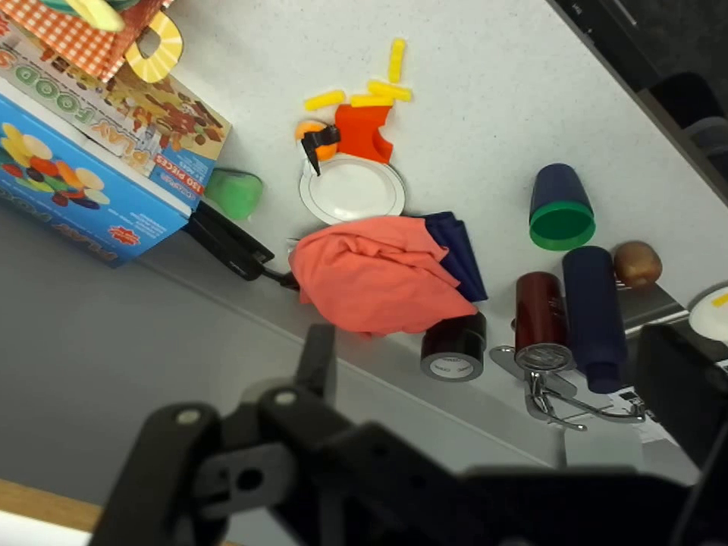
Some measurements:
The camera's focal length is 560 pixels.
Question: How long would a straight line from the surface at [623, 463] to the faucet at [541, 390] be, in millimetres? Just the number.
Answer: 279

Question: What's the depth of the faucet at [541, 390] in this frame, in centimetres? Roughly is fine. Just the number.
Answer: 114

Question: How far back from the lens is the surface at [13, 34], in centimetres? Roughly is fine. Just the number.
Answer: 58

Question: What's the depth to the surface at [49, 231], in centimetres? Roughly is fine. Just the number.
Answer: 72

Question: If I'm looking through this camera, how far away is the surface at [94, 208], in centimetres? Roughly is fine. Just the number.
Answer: 65

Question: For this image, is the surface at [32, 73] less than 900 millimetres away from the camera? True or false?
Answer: True

